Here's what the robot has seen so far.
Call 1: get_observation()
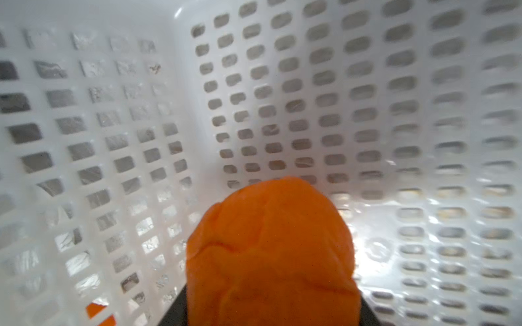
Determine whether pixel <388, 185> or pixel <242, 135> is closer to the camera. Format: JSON {"estimate": "pixel <388, 185>"}
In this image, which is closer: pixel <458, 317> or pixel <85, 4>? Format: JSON {"estimate": "pixel <85, 4>"}
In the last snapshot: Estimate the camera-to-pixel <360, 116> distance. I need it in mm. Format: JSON {"estimate_mm": 103}
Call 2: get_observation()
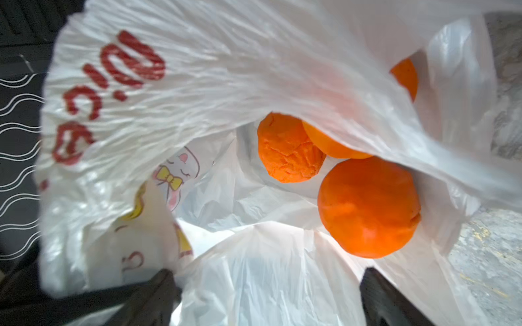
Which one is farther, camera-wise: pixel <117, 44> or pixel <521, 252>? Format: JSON {"estimate": "pixel <521, 252>"}
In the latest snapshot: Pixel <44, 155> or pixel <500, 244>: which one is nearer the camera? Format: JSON {"estimate": "pixel <44, 155>"}
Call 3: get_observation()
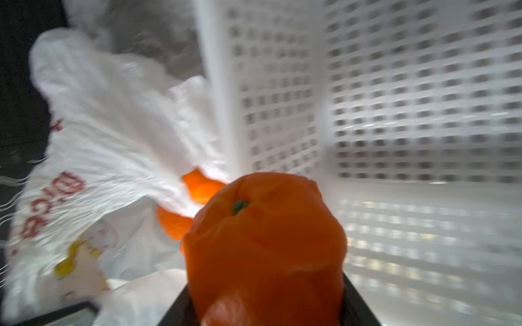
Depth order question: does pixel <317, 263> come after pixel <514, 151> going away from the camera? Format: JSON {"estimate": false}
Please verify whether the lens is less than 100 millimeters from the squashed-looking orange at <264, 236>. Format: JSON {"estimate": true}
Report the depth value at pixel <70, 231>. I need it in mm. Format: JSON {"estimate_mm": 196}
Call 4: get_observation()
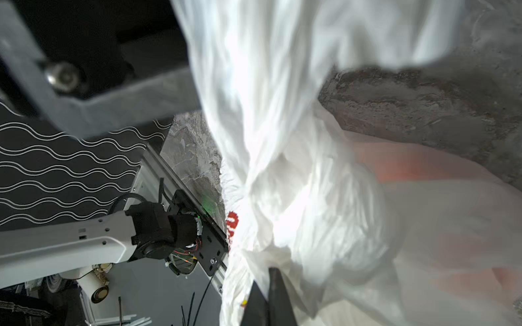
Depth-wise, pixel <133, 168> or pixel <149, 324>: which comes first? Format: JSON {"estimate": "pixel <149, 324>"}
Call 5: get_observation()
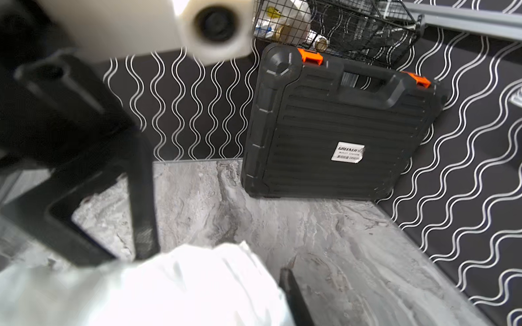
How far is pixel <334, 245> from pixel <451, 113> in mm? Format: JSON {"estimate_mm": 343}
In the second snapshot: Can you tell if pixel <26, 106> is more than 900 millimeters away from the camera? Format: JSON {"estimate": false}
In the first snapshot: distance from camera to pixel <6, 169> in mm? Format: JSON {"estimate_mm": 79}
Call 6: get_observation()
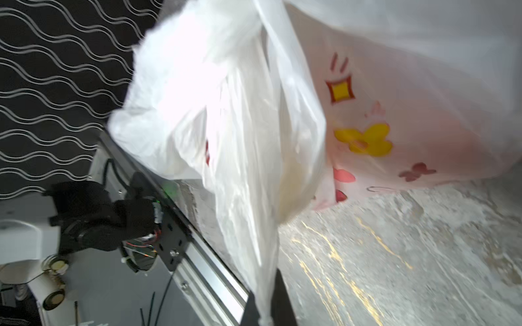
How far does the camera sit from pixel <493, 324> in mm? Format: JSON {"estimate_mm": 175}
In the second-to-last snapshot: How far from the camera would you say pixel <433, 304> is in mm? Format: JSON {"estimate_mm": 371}
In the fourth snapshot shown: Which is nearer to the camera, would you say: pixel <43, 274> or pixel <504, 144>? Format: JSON {"estimate": "pixel <504, 144>"}
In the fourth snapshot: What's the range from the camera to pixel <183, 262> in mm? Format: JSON {"estimate_mm": 492}
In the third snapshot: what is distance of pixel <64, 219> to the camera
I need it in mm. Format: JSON {"estimate_mm": 197}
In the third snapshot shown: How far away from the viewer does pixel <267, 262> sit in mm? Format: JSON {"estimate_mm": 69}
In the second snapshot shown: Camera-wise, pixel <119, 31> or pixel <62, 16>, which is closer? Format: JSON {"estimate": "pixel <119, 31>"}
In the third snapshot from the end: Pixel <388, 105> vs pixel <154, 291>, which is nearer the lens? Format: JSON {"estimate": "pixel <388, 105>"}
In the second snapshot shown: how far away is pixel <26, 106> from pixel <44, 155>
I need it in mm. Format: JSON {"estimate_mm": 520}
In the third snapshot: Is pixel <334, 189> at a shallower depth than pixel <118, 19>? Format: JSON {"estimate": true}
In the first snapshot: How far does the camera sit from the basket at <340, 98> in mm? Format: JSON {"estimate_mm": 104}
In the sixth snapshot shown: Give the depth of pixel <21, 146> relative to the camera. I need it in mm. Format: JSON {"estimate_mm": 485}
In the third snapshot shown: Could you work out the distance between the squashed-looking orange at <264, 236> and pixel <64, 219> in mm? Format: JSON {"estimate_mm": 208}
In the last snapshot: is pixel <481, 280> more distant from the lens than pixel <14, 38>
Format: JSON {"estimate": false}
